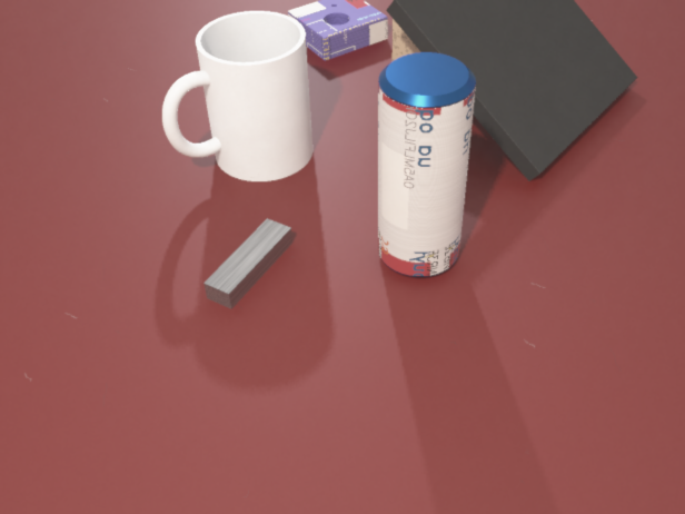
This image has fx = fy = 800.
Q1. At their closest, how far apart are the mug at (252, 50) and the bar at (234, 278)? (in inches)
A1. 2.3 inches

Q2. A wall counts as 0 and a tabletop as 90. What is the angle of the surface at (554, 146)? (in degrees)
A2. 55 degrees

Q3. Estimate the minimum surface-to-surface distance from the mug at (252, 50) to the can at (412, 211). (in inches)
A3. 3.8 inches

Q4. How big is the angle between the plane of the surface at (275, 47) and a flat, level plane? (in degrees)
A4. 90 degrees

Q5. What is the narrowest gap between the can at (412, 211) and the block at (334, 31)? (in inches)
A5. 9.1 inches

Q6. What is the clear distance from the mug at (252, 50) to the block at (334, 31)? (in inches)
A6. 4.0 inches

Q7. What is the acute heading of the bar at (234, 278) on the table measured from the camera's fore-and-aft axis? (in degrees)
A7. 32 degrees

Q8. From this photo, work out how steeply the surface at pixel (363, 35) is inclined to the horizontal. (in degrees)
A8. 90 degrees

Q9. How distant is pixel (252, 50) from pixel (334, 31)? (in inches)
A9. 5.2 inches

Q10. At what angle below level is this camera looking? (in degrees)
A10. 44 degrees

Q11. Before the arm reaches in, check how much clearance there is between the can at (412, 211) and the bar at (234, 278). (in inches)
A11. 2.3 inches

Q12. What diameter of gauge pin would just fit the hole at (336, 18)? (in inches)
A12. 0.9 inches

